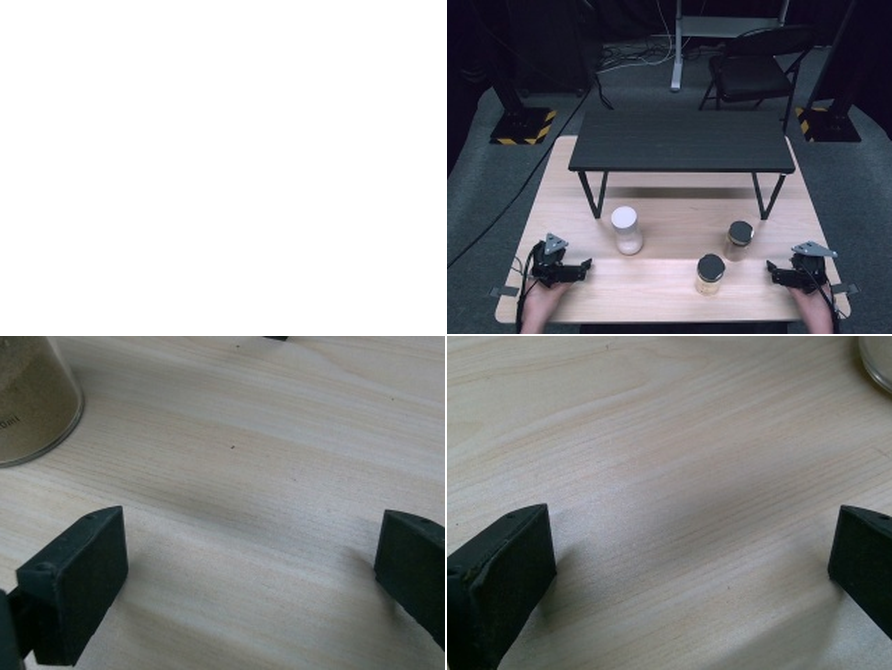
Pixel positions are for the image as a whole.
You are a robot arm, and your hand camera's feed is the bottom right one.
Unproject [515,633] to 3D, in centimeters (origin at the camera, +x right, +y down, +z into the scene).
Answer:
(-3.7, 3.1, 7.1)

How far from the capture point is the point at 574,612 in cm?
9.5

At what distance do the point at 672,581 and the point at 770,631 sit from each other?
1.33 inches

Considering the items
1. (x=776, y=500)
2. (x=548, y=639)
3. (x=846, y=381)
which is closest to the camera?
(x=548, y=639)

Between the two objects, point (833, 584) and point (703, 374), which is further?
point (703, 374)

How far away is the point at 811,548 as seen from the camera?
4.14 inches

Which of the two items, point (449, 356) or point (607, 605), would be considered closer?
point (607, 605)

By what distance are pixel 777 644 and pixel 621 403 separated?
0.363 feet

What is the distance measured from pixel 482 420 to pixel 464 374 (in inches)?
1.26

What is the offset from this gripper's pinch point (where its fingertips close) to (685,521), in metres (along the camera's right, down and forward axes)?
(-0.002, -0.001, -0.004)

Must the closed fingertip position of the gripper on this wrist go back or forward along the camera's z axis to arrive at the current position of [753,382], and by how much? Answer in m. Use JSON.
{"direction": "forward", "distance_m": 0.026}

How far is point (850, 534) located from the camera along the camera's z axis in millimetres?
81

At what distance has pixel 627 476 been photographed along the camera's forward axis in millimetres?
117

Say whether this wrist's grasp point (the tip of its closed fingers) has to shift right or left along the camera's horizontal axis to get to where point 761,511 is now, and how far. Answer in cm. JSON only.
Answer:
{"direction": "right", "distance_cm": 2.6}

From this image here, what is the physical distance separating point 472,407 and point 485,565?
10.2 centimetres

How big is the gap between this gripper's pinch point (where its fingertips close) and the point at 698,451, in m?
0.03

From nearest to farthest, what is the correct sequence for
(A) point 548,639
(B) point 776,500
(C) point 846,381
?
1. (A) point 548,639
2. (B) point 776,500
3. (C) point 846,381

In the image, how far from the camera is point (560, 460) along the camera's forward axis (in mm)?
120

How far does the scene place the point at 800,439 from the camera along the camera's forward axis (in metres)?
0.13

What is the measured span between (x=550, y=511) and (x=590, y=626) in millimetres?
43

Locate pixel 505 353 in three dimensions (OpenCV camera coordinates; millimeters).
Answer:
(-81, -74, 147)

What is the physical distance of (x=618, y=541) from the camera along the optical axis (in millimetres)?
106

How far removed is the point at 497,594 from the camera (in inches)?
2.50

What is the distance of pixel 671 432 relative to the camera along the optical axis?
126 mm

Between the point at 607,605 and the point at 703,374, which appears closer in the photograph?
the point at 607,605

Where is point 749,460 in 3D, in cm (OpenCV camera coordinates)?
(3.2, -1.7, 12.1)

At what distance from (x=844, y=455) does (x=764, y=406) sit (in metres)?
0.04
